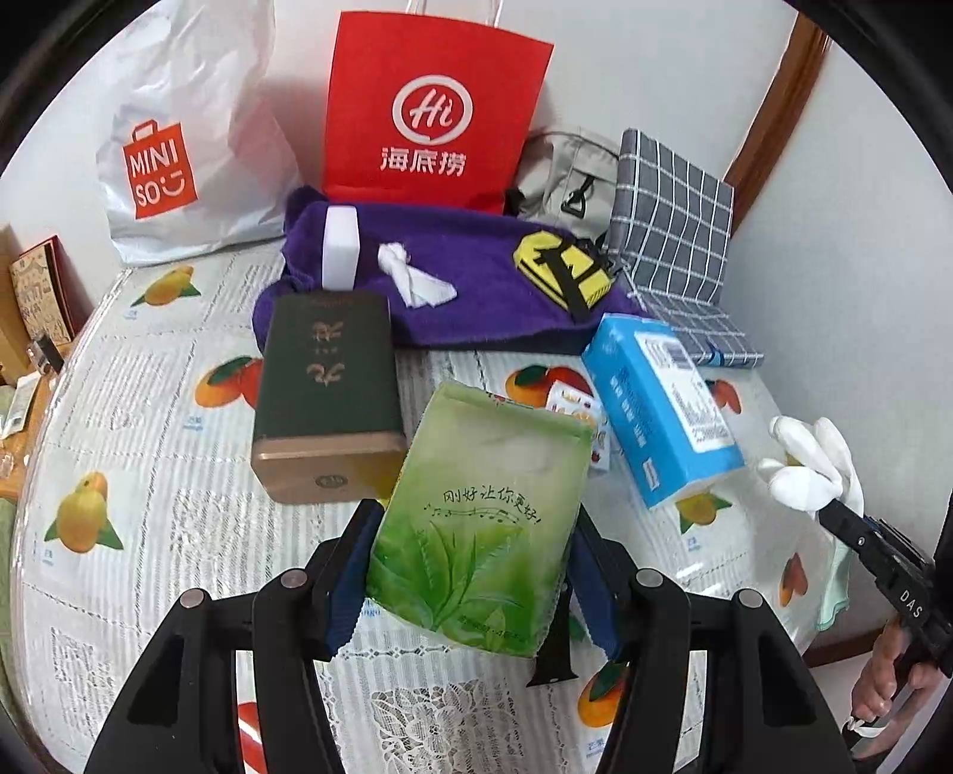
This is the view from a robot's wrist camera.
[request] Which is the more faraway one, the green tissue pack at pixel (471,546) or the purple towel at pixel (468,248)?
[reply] the purple towel
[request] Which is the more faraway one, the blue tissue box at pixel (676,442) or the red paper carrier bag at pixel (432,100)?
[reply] the red paper carrier bag
